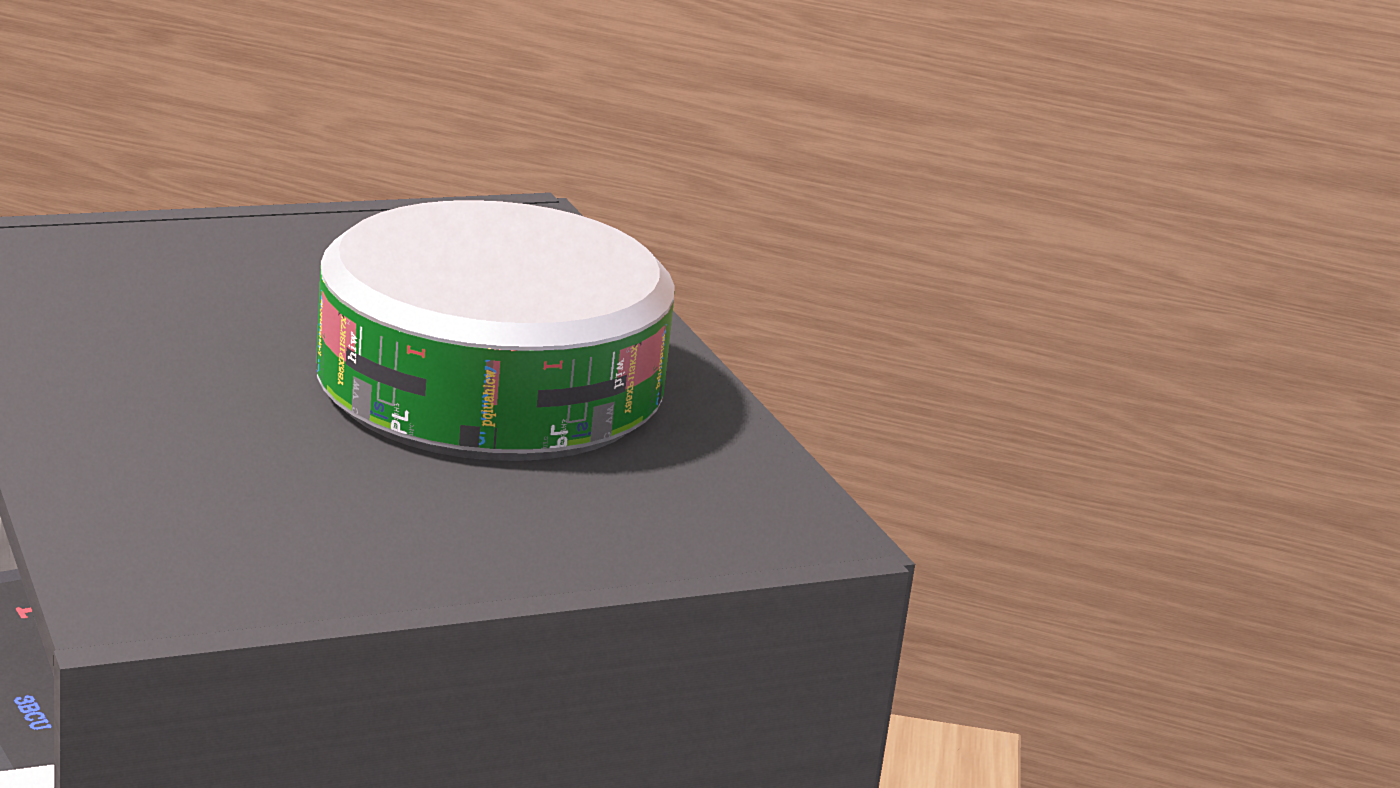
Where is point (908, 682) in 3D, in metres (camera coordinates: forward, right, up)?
(2.720, 0.228, -0.316)

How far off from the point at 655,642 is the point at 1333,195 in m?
1.967

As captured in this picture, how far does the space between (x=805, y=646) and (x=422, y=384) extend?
106 mm

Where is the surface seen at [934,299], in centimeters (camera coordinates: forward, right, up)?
(254.2, 24.0, 9.7)

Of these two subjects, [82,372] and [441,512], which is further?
[82,372]

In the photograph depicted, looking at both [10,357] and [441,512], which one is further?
[10,357]

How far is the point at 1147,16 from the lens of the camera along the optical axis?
2369 mm

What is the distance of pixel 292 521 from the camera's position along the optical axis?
0.540 meters

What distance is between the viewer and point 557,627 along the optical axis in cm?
51.7

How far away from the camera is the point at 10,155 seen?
9.206 ft

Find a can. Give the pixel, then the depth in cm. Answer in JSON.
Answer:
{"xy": [493, 329], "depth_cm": 56.1}

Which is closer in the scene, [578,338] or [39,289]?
[578,338]

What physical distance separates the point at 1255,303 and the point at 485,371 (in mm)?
1975

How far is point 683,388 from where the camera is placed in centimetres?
62.4

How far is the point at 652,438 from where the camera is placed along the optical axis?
1.956 ft

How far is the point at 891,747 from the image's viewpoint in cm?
158.9

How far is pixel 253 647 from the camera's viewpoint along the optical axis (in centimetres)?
49.0

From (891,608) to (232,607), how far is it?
0.476 feet
